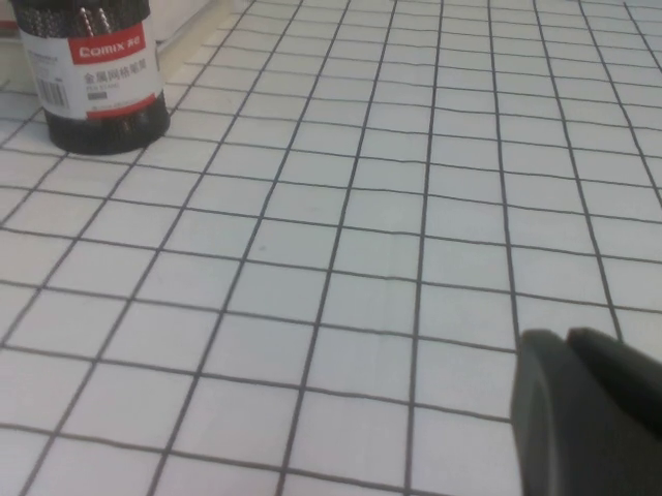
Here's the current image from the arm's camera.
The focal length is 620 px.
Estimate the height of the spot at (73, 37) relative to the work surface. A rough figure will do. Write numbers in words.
Eight centimetres.

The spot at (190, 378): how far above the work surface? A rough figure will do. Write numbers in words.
Zero centimetres.

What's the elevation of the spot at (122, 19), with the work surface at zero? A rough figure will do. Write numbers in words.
Nine centimetres.

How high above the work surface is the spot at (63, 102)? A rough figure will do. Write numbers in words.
Four centimetres.

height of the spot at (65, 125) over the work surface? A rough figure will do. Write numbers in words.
Two centimetres.

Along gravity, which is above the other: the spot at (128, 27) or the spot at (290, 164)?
The spot at (128, 27).

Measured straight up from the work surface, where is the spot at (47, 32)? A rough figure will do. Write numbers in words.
Eight centimetres.

